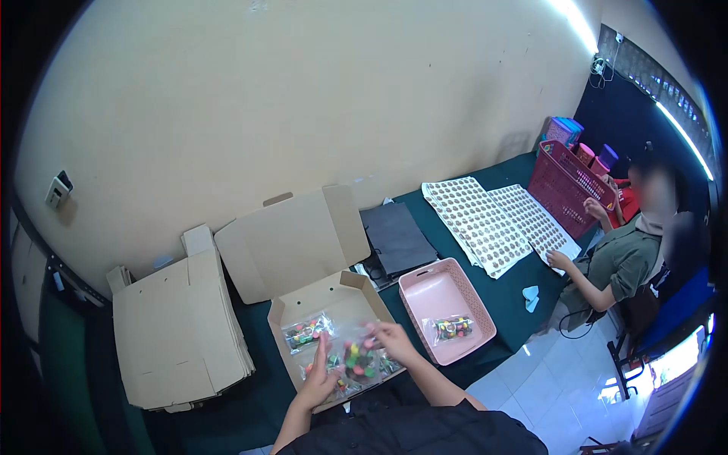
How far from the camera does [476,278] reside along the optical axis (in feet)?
2.533

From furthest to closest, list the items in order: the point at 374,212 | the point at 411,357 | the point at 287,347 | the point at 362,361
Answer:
the point at 374,212 → the point at 287,347 → the point at 362,361 → the point at 411,357

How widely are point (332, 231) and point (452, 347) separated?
1.805 ft

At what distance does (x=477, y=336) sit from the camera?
0.657 m

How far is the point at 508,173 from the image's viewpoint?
127.0 cm

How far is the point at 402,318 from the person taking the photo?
719mm

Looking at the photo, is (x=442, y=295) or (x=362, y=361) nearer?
(x=362, y=361)

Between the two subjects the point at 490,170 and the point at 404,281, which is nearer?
the point at 404,281

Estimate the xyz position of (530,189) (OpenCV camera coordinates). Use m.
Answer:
(0.965, -0.247, 1.120)

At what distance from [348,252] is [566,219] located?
1.208m

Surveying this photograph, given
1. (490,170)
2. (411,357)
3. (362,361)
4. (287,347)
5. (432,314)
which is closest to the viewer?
(411,357)

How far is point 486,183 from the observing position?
3.806 feet

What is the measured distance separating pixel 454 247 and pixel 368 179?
41.9 cm

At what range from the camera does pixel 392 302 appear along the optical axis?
75.4 cm

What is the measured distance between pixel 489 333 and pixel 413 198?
65.0cm

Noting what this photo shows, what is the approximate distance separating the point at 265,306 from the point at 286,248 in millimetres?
215

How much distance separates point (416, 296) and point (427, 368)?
371mm

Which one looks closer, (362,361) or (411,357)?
(411,357)

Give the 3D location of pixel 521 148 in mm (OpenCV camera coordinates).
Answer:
(1124, -602, 1356)

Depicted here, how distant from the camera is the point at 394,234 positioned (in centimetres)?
85.9

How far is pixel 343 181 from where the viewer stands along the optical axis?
77.7 cm

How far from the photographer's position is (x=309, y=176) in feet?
2.433

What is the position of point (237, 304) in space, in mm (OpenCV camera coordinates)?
(-441, 248, 669)
